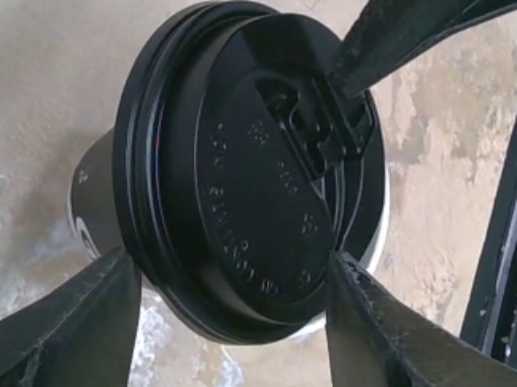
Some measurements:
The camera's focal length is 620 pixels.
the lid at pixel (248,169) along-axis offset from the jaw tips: 0.7 inches
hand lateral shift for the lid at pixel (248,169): Right by 0.2 inches
